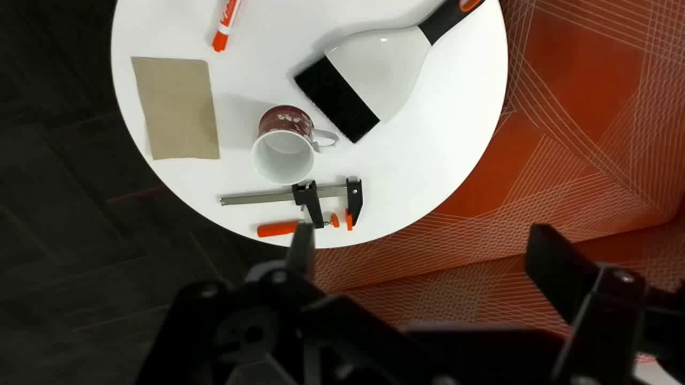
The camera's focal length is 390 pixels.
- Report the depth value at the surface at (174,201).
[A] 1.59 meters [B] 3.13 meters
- [A]
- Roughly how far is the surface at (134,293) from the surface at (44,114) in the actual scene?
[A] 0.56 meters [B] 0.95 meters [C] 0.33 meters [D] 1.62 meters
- [B]
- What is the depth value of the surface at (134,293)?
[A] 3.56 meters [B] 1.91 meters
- [B]
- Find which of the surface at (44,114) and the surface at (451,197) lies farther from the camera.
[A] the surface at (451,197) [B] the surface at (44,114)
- [B]
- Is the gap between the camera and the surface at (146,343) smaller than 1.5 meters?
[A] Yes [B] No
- [B]
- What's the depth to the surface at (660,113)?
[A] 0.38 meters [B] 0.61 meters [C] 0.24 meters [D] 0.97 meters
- [D]
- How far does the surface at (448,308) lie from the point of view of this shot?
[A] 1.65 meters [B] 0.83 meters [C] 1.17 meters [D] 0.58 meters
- [C]
